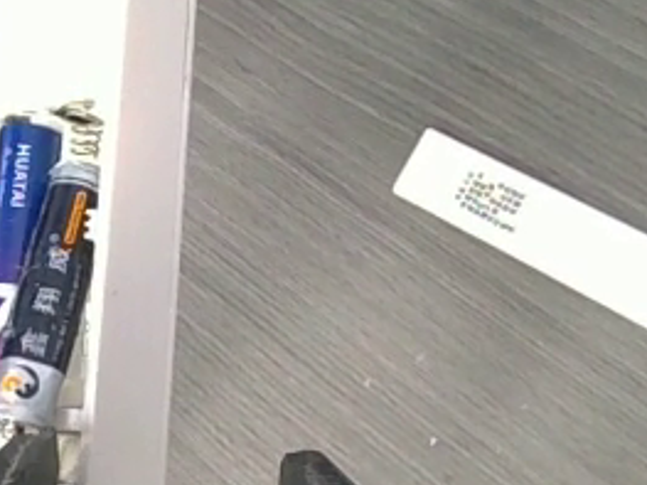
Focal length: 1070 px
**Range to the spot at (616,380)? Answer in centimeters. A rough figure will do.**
about 39cm

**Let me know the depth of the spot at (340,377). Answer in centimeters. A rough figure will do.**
about 43cm

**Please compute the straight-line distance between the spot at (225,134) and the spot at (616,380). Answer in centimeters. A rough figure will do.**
about 19cm

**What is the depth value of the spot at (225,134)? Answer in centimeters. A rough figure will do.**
about 47cm

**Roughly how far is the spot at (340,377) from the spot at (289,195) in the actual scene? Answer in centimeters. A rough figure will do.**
about 8cm

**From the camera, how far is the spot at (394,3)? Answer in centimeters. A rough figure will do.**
about 45cm

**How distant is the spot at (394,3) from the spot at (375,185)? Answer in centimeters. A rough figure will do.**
about 8cm

